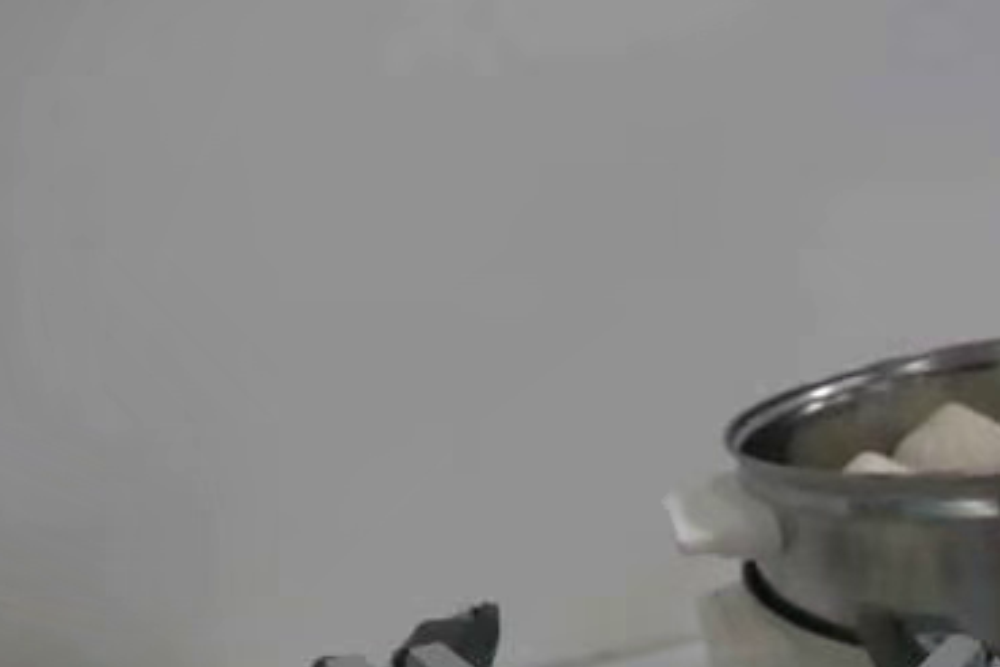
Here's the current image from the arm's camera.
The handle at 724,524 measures 4 centimeters across.
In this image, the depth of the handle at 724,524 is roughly 40 centimeters.
